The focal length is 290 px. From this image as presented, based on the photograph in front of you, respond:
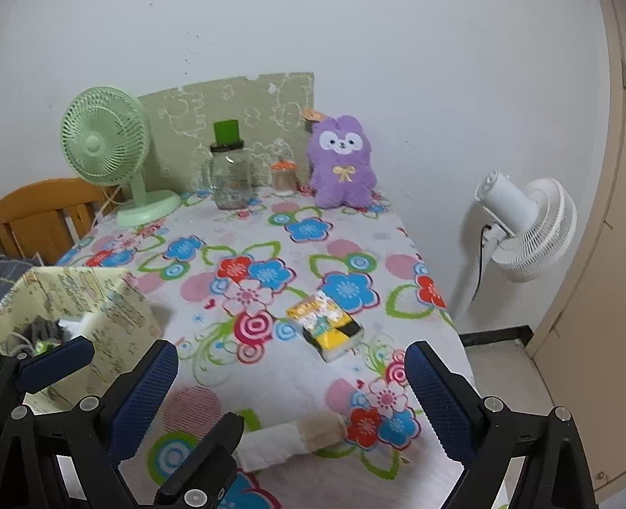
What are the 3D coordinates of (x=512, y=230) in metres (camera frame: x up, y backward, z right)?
(0.063, -0.577, 0.495)

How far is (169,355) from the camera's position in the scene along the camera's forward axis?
9.7 cm

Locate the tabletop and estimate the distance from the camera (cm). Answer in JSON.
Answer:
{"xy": [246, 232], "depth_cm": 49.9}

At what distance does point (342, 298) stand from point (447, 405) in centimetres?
27.9

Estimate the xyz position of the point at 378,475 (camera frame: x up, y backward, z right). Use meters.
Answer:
(-0.174, -0.172, 0.056)

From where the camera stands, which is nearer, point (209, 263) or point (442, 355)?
point (442, 355)

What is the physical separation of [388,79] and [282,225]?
17.07 inches

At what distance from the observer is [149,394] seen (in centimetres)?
7.7

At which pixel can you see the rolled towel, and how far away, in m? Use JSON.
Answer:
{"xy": [292, 441], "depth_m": 0.189}

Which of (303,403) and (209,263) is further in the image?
(209,263)

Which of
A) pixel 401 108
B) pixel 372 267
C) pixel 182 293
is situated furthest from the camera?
pixel 401 108

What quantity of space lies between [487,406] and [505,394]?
124.2 cm

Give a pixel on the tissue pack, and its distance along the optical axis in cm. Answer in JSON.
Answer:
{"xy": [325, 323], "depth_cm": 28.3}

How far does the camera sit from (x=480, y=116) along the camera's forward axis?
59.8cm

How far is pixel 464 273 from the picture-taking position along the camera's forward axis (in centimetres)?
87.2

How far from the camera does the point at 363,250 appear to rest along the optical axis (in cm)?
44.8

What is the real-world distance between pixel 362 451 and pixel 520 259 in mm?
577

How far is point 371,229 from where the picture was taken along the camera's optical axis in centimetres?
50.7

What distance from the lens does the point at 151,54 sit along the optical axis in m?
0.491

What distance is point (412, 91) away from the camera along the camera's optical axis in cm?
57.8
